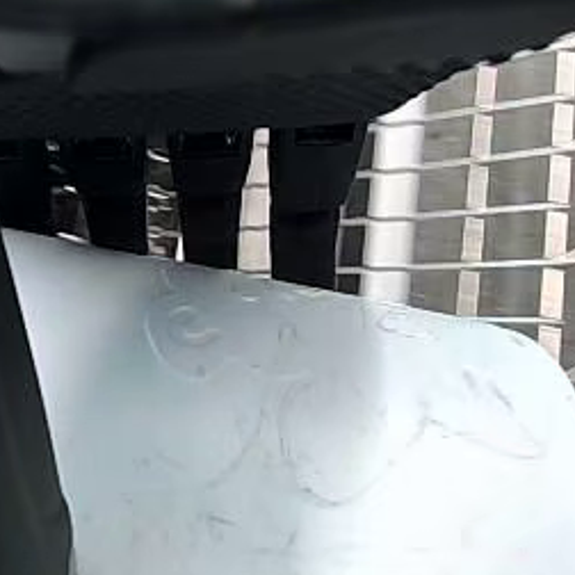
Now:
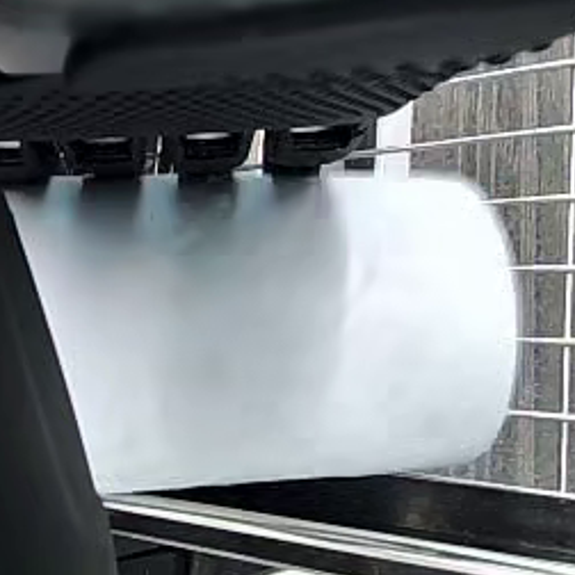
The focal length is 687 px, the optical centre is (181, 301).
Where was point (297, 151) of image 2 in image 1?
on the gripper
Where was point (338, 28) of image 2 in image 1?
on the gripper
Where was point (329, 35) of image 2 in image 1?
on the gripper
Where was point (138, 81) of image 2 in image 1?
on the gripper
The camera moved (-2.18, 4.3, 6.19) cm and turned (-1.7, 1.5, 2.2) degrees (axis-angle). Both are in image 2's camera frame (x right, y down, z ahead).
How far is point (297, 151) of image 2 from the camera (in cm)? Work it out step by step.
In image 1: it moves with the camera, so can't triangulate
Depth by eye ≈ 11.8 cm
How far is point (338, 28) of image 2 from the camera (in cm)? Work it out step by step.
In image 1: it moves with the camera, so can't triangulate
Depth by eye ≈ 5.3 cm
